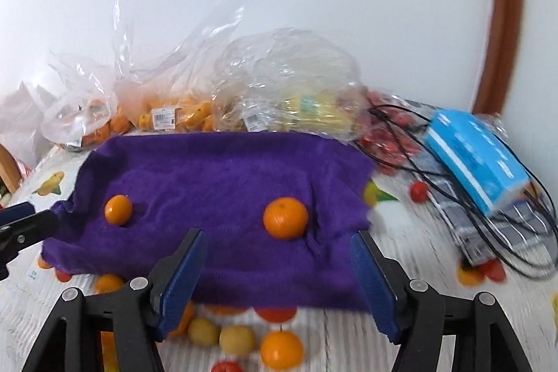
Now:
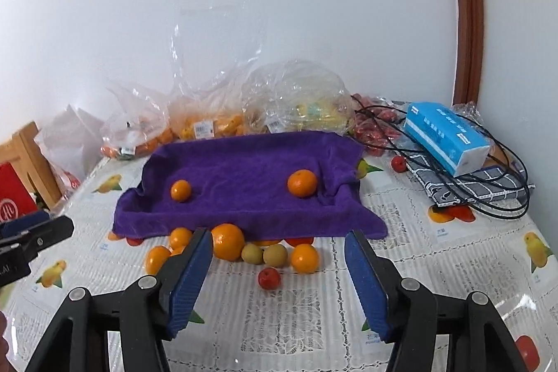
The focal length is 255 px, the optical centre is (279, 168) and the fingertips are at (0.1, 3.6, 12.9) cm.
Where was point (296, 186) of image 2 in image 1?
[277, 224]
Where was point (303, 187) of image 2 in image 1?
[286, 226]
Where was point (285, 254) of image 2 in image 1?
[252, 338]
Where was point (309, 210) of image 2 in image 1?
[294, 263]
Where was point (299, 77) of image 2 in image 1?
[294, 57]
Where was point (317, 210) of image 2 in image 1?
[305, 266]
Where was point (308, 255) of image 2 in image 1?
[285, 349]
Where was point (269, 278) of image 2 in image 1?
out of view
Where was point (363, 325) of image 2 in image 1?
out of view
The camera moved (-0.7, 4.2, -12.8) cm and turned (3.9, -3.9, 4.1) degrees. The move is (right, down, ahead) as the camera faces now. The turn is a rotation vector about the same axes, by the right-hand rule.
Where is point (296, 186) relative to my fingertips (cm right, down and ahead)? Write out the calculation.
Same point in image 1: (277, 224)
Lens distortion: small
With the camera's turn undone = (277, 224) rotated by (-3.9, 3.9, -4.1) degrees = (299, 242)
Parallax in y = 242 - 186 = 56 px
Pixels from centre = 242 - 168 = 74 px
Depth = (focal length * move down - pixels from centre * move ahead) / parallax = (255 * 4.2 - 74 * (-12.8)) / 56 = (1071 - (-947.2)) / 56 = 2018.2 / 56 = 36.0 cm
Right of the camera = (x - centre x) * depth / focal length = (296 - 279) * 36.0 / 255 = 2.4 cm
Down from the camera = (y - centre y) * depth / focal length = (186 - 168) * 36.0 / 255 = 2.5 cm
Offset = (right, down, depth) - fingertips = (2.4, 2.5, 36.0) - (0.1, 3.6, 12.9) = (2.3, -1.1, 23.1) cm
Between the fingers? no
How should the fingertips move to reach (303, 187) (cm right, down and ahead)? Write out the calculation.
Same point in image 1: (286, 226)
Lens distortion: small
With the camera's turn undone = (286, 226) rotated by (-3.9, 3.9, -4.1) degrees = (309, 244)
Parallax in y = 244 - 187 = 57 px
Pixels from centre = 244 - 168 = 76 px
Depth = (focal length * move down - pixels from centre * move ahead) / parallax = (255 * 4.2 - 76 * (-12.8)) / 57 = (1071 - (-972.8)) / 57 = 2043.8 / 57 = 35.9 cm
Right of the camera = (x - centre x) * depth / focal length = (303 - 279) * 35.9 / 255 = 3.4 cm
Down from the camera = (y - centre y) * depth / focal length = (187 - 168) * 35.9 / 255 = 2.7 cm
Offset = (right, down, depth) - fingertips = (3.4, 2.7, 35.9) - (0.1, 3.6, 12.9) = (3.3, -0.9, 23.0) cm
Between the fingers? no
